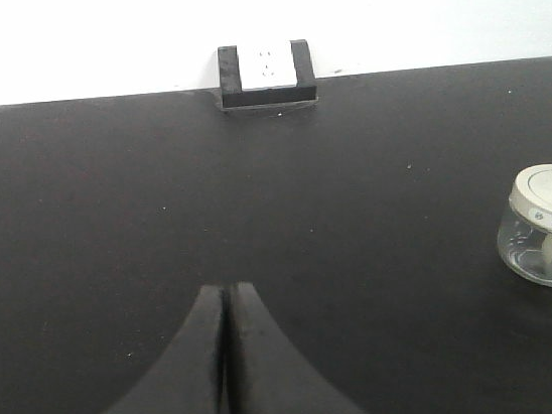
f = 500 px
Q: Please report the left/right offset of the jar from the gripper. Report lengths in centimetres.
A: 24.7 cm to the right.
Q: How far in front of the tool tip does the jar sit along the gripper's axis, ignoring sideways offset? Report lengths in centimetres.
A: 25.6 cm.
